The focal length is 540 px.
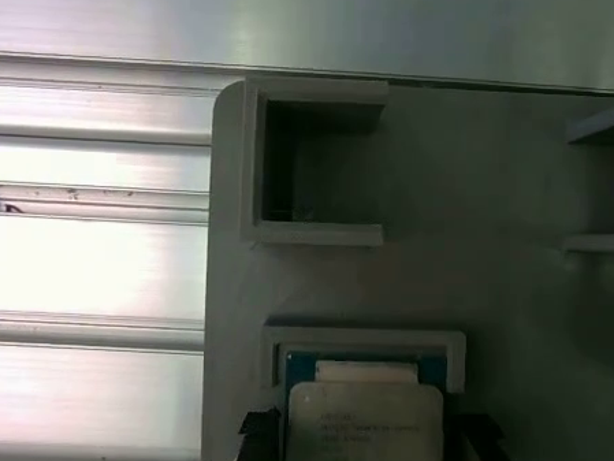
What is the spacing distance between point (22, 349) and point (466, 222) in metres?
0.142

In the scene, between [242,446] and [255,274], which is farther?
[255,274]

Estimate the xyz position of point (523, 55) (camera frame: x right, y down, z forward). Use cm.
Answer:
(6.8, -5.5, 16.6)

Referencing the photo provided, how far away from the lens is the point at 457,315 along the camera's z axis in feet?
0.530

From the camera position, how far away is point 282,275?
16.2 centimetres

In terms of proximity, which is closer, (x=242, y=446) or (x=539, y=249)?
(x=242, y=446)

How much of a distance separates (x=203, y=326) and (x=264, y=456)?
2.28 inches

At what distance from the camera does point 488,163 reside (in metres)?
0.161

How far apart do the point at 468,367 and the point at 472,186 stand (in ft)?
0.180

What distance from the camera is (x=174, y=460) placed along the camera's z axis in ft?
0.561

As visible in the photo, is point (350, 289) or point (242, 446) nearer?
point (242, 446)

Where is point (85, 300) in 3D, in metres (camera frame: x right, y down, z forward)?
(-0.068, 0.022, 0.171)

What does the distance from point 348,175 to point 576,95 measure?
7.9 cm

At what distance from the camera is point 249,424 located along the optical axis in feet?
0.458

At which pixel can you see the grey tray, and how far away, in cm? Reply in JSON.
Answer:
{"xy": [540, 301], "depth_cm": 16.1}

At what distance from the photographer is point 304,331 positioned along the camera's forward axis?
0.152m

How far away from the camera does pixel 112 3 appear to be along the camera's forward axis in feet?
0.554

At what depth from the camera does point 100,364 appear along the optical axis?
17.0cm
